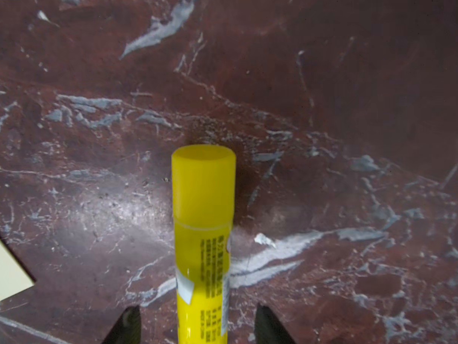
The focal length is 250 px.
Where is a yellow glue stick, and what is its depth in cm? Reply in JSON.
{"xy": [203, 164], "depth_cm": 9.2}
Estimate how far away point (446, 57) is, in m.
0.095
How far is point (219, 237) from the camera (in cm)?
10.1
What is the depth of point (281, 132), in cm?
10.9
